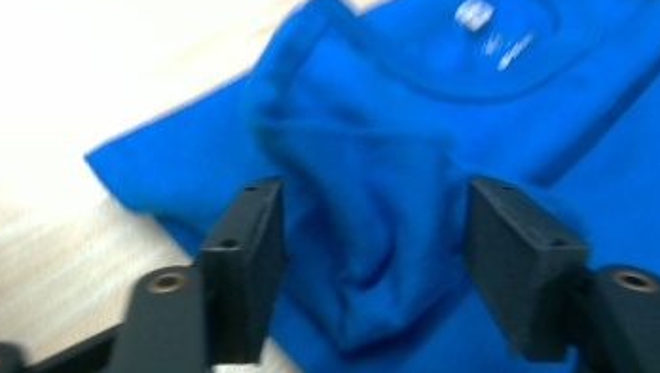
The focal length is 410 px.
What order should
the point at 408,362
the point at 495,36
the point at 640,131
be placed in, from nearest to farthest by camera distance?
1. the point at 408,362
2. the point at 640,131
3. the point at 495,36

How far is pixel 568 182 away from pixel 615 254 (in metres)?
0.03

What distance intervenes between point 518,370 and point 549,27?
0.15 meters

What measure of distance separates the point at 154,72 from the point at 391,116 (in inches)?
4.07

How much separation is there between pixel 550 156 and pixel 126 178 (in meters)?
0.14

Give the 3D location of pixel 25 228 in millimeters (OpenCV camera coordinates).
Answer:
(-97, 13, 133)

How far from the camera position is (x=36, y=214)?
136mm

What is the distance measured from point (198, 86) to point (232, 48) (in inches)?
1.05

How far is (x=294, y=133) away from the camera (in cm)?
10.4

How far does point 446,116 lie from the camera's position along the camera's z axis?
0.494ft

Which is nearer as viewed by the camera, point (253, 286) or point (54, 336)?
point (253, 286)

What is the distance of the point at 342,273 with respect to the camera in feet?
0.32

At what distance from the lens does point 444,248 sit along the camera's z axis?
0.10 m

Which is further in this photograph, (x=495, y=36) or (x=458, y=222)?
(x=495, y=36)

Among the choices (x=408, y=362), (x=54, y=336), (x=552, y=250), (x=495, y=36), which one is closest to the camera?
(x=552, y=250)

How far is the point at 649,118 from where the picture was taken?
0.15m

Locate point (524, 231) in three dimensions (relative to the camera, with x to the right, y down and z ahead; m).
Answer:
(0.034, 0.008, 0.071)

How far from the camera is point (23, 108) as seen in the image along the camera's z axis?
163 millimetres

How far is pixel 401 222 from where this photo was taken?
97 millimetres

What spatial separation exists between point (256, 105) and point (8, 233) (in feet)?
0.29

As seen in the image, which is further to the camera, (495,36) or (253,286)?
(495,36)

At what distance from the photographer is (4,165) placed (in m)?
0.15

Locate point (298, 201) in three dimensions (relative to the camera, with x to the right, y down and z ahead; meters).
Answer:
(-0.008, 0.004, 0.106)
